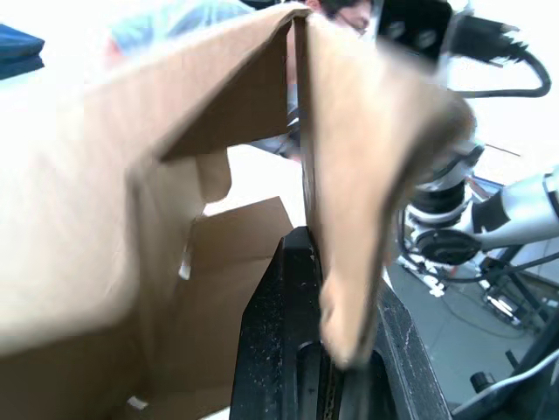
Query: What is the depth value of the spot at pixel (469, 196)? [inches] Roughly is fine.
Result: 13
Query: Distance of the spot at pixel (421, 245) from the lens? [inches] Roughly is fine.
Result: 15
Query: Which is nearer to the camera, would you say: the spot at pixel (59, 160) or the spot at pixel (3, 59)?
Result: spot at pixel (59, 160)
